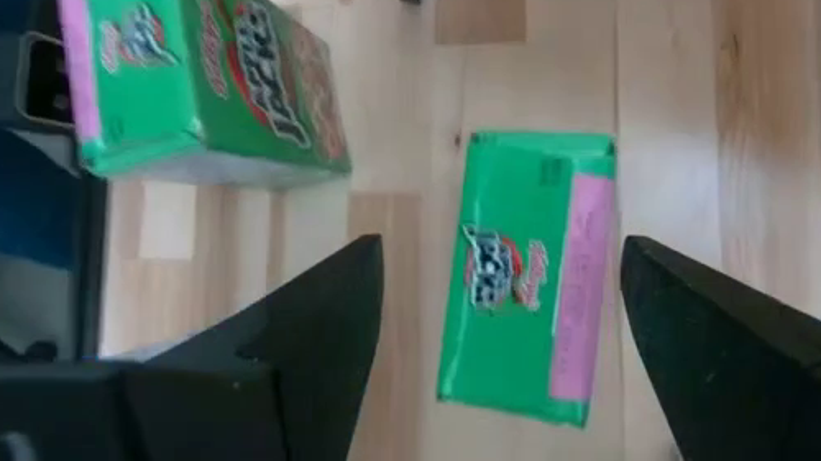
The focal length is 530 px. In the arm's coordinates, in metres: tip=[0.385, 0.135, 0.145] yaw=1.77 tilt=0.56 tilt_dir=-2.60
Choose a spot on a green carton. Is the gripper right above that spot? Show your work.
Green carton: pixel (526, 289)
Spot straight below the gripper: (514, 257)
Error right in the picture ~ 0.003 m
Error up in the picture ~ -0.008 m
Picture right, in the arm's axes = (cos(yaw), sin(yaw)) = (cos(1.77), sin(1.77)) = (-0.198, 0.980)
Picture up, in the arm's axes = (-sin(yaw), cos(yaw)) = (-0.980, -0.198)
Move = error right * picture right + error up * picture up = 0.003 * (-0.198, 0.980) + (-0.008) * (-0.980, -0.198) = (0.007, 0.005) m
New position = tip + move = (0.385, 0.135) + (0.007, 0.005) = (0.392, 0.140) m
Length of the move = sqrt(0.007**2 + 0.005**2) = 0.009 m
Lined up (within 0.02 m)? 0.009 < 0.02, so yes
